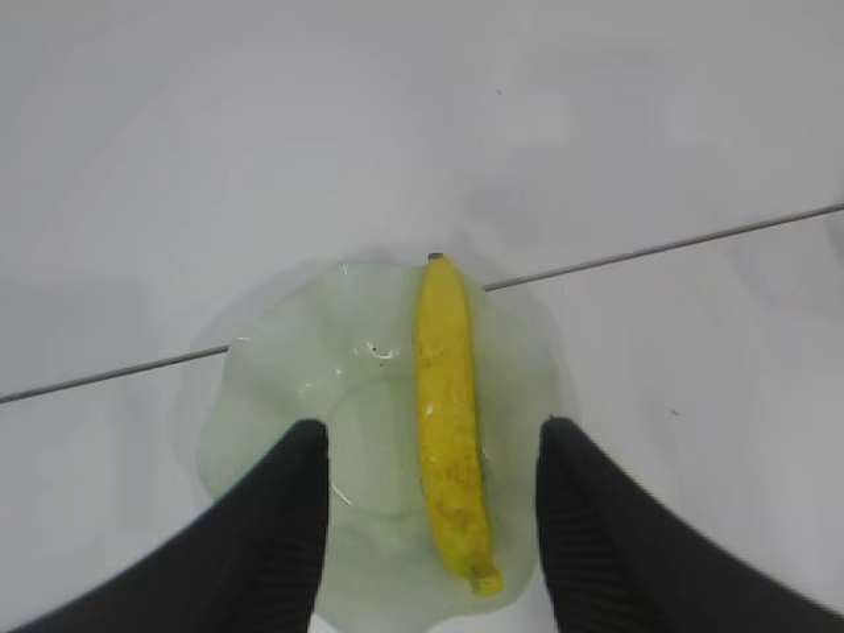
<question>Determine the left-right offset of the plate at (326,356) from the fingertips. Round it.</question>
<answer>Best guess: 7 centimetres to the left.</answer>
<question>What's the camera depth reading for the banana? Round it.</question>
<answer>It's 39 centimetres away.</answer>
<question>Advance the TCP 40 centimetres along its approach direction: would it remain short of the plate? Return a boolean.</question>
<answer>false</answer>
